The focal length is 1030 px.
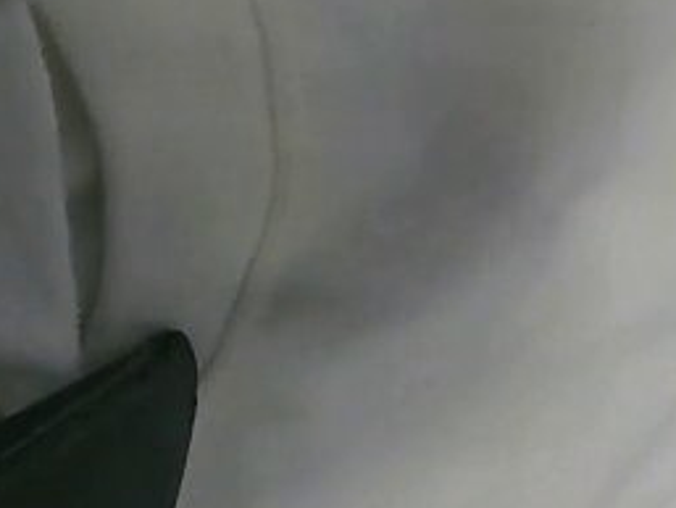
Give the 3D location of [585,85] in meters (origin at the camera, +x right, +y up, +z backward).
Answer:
(0.041, 0.028, -0.165)

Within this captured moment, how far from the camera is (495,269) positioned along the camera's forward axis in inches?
7.15

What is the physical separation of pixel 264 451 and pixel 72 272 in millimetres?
55

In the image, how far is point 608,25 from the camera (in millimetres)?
160

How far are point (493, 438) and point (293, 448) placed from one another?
0.049m

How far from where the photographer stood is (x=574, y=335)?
0.206 meters

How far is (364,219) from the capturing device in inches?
6.30

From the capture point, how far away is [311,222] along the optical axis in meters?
0.155

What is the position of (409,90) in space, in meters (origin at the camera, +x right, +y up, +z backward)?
(0.011, 0.024, -0.149)

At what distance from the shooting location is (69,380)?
0.466 feet

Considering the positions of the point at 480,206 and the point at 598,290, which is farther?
the point at 598,290

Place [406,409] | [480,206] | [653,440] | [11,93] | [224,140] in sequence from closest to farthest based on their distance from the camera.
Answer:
[11,93] → [224,140] → [480,206] → [406,409] → [653,440]

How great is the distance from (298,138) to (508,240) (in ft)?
0.166

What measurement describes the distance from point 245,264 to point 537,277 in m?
0.061

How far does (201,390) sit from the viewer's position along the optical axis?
165 mm

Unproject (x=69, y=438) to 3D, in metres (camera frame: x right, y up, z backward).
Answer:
(-0.028, -0.019, -0.113)

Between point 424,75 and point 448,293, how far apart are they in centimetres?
4.5

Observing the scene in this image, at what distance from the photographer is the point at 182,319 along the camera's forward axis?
0.154 meters

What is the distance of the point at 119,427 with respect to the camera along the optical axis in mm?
126

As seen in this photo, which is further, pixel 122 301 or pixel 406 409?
pixel 406 409

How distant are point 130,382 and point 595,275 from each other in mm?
101

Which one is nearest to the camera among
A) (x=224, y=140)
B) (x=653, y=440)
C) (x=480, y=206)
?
(x=224, y=140)
